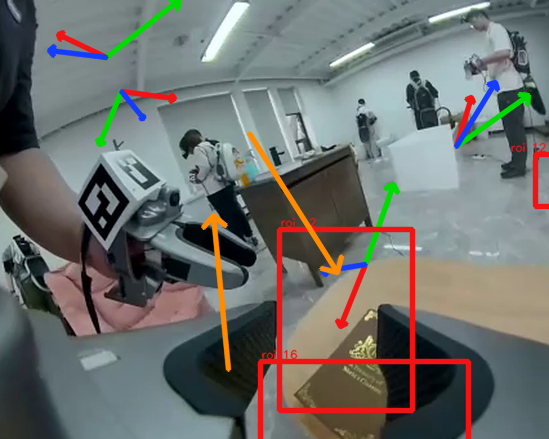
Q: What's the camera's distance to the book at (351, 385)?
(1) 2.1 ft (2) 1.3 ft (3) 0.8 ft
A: 3
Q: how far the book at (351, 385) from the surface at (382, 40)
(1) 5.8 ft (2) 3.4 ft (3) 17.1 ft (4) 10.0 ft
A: 3
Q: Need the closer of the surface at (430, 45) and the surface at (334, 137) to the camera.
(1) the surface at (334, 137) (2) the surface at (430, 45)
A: 2
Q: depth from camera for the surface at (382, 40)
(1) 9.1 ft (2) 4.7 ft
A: 1
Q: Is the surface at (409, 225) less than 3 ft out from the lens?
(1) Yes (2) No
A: 2
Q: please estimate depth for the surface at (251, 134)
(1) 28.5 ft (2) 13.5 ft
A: 2
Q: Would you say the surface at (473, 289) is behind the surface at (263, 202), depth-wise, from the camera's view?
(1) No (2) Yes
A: 1
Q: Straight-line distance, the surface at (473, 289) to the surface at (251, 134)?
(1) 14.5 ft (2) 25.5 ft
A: 1
